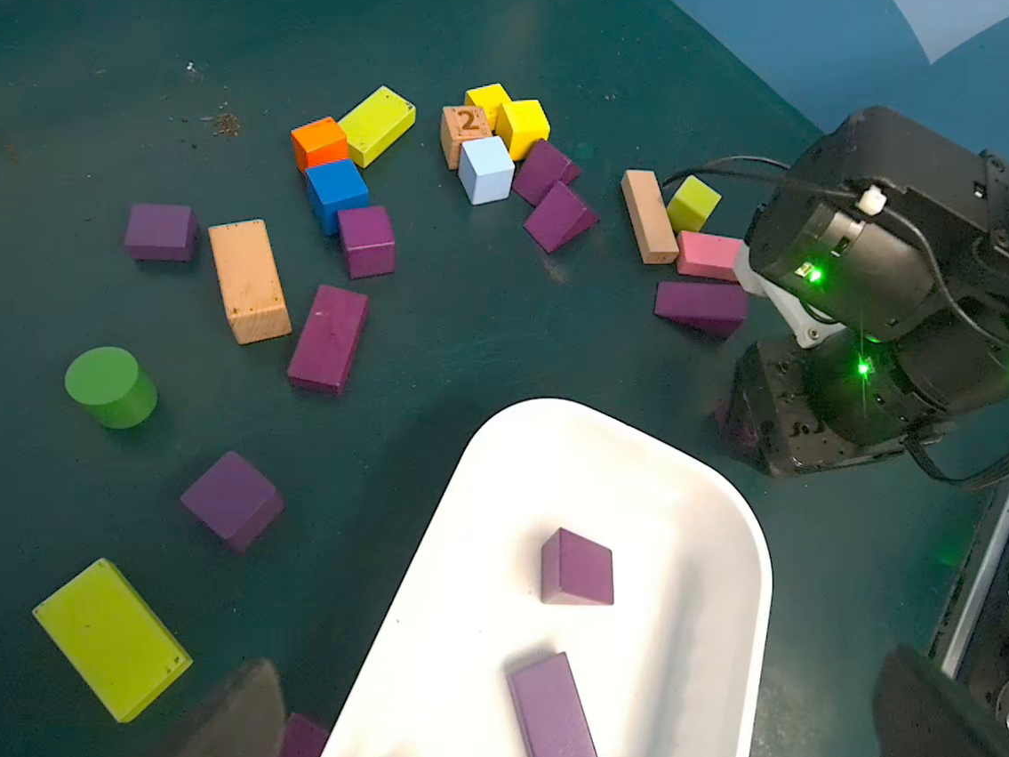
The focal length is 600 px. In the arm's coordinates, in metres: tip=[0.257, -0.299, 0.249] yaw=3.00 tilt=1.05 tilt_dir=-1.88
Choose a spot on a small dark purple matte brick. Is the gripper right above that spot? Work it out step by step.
Small dark purple matte brick: pixel (578, 581)
Spot straight below the gripper: (442, 702)
Gap right in the image ≈ 0.060 m
Gap up in the image ≈ 0.049 m
Image right, in the arm's axes = (cos(yaw), sin(yaw)) = (cos(3.00), sin(3.00)) = (-0.990, 0.141)
Image up, in the arm's axes = (-sin(yaw), cos(yaw)) = (-0.141, -0.990)
Move = gap right × image right + gap up × image up = 0.060 × (-0.990, 0.141) + 0.049 × (-0.141, -0.990) = (-0.066, -0.040) m
Goal = tip + move = (0.257, -0.299) + (-0.066, -0.040) = (0.191, -0.339) m
Length of the move = √((-0.066)² + (-0.040)²) = 0.077 m
Lined up (within 0.02 m)? 0.077 ≥ 0.02, so no
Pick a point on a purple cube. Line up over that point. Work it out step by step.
Purple cube: pixel (234, 499)
Spot straight below the gripper: (442, 702)
Gap right in the image ≈ -0.105 m
Gap up in the image ≈ 0.074 m
Image right, in the arm's axes = (cos(yaw), sin(yaw)) = (cos(3.00), sin(3.00)) = (-0.990, 0.141)
Image up, in the arm's axes = (-sin(yaw), cos(yaw)) = (-0.141, -0.990)
Move = gap right × image right + gap up × image up = -0.105 × (-0.990, 0.141) + 0.074 × (-0.141, -0.990) = (0.094, -0.088) m
Goal = tip + move = (0.257, -0.299) + (0.094, -0.088) = (0.351, -0.387) m
Length of the move = √(0.094² + (-0.088)²) = 0.129 m
Lined up to begin with (within 0.02 m)? 0.129 ≥ 0.02, so no
